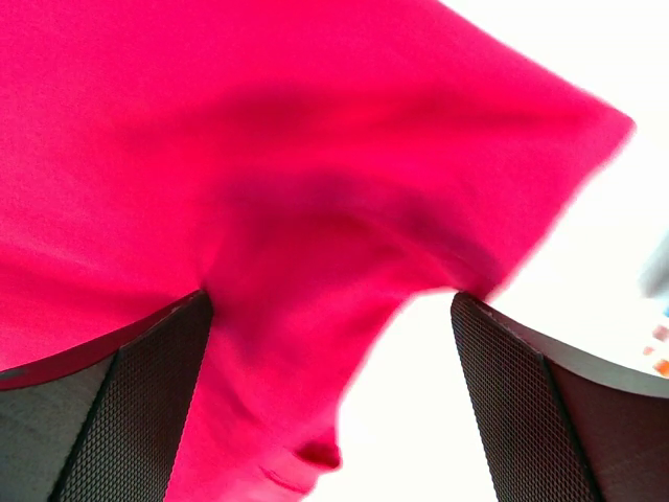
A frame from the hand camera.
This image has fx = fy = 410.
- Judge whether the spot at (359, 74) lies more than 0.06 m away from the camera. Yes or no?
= yes
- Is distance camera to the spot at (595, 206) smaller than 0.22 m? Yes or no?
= yes
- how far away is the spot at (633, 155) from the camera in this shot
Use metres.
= 0.164
